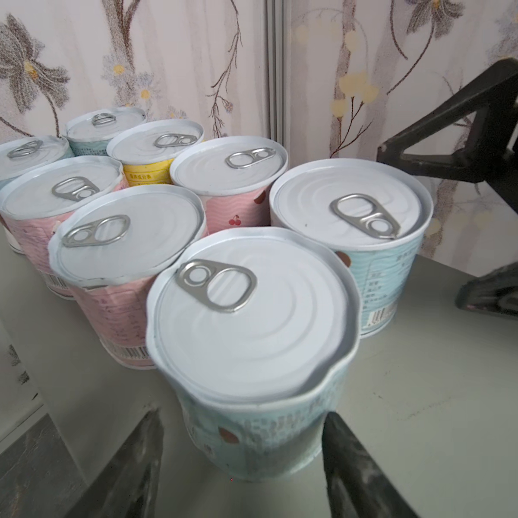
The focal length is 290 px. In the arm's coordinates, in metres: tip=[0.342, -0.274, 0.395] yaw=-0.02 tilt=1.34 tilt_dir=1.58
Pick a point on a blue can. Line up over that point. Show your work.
Blue can: at (354, 203)
Spot straight below the gripper: (238, 422)
Error right in the picture ≈ 0.057 m
Error up in the picture ≈ 0.080 m
Picture right, in the arm's axes = (cos(yaw), sin(yaw)) = (cos(-0.02), sin(-0.02)) = (1.000, -0.020)
Picture up, in the arm's axes = (-sin(yaw), cos(yaw)) = (0.020, 1.000)
Move = error right × picture right + error up × picture up = 0.057 × (1.000, -0.020) + 0.080 × (0.020, 1.000) = (0.059, 0.079) m
New position = tip + move = (0.342, -0.274) + (0.059, 0.079) = (0.401, -0.195) m
Length of the move = √(0.059² + 0.079²) = 0.099 m
Lined up before the move (within 0.02 m)? 0.099 ≥ 0.02, so no
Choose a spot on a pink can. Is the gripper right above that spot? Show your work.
Pink can: at (227, 169)
Spot straight below the gripper: (238, 422)
Error right in the picture ≈ -0.005 m
Error up in the picture ≈ 0.128 m
Picture right, in the arm's axes = (cos(yaw), sin(yaw)) = (cos(-0.02), sin(-0.02)) = (1.000, -0.020)
Picture up, in the arm's axes = (-sin(yaw), cos(yaw)) = (0.020, 1.000)
Move = error right × picture right + error up × picture up = -0.005 × (1.000, -0.020) + 0.128 × (0.020, 1.000) = (-0.002, 0.128) m
New position = tip + move = (0.342, -0.274) + (-0.002, 0.128) = (0.340, -0.146) m
Length of the move = √((-0.002)² + 0.128²) = 0.128 m
Lined up (within 0.02 m)? 0.128 ≥ 0.02, so no
